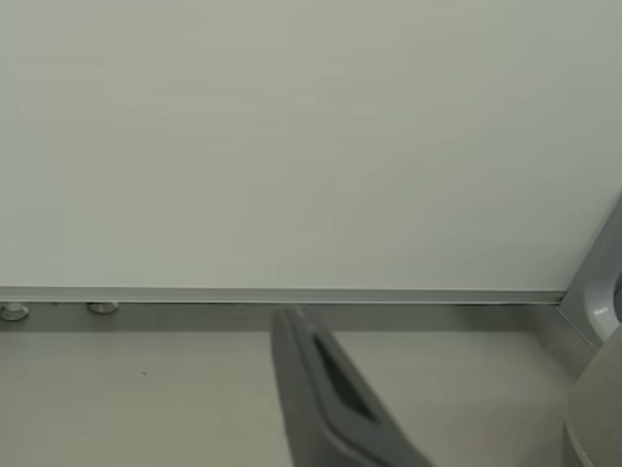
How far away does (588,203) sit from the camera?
0.869m

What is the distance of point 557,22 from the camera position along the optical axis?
725 mm

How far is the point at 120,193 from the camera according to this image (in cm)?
65.9

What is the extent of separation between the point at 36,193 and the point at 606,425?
0.519m

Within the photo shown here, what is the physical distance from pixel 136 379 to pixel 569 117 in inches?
19.97

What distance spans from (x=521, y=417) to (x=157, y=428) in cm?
40.6

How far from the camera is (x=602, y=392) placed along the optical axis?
2.085ft

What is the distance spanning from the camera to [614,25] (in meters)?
0.747

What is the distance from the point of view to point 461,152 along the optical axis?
76.9 cm

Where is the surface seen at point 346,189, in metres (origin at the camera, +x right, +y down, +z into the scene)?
(0.034, -0.044, 0.747)

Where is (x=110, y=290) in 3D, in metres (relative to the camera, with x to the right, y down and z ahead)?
(-0.205, 0.058, 0.716)

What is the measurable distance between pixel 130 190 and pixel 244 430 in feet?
0.876

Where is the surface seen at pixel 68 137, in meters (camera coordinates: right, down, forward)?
(-0.213, -0.089, 0.609)

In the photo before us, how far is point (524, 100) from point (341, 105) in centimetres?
18.5

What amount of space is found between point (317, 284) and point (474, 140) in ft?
0.696

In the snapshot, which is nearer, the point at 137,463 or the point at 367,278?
the point at 137,463

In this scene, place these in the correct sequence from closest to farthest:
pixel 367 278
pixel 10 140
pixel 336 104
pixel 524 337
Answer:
pixel 10 140
pixel 336 104
pixel 367 278
pixel 524 337

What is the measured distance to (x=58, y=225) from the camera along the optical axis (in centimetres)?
65.2

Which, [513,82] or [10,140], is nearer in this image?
[10,140]

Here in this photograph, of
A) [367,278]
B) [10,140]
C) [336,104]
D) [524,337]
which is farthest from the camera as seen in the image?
[524,337]

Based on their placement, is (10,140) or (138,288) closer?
(10,140)

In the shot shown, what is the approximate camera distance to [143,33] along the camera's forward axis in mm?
586

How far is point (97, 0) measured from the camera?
1.827 ft
